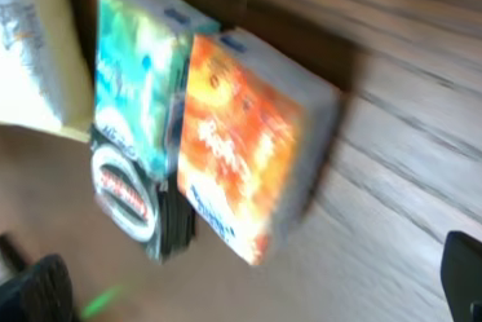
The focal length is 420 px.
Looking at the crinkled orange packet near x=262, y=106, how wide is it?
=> 5.3 centimetres.
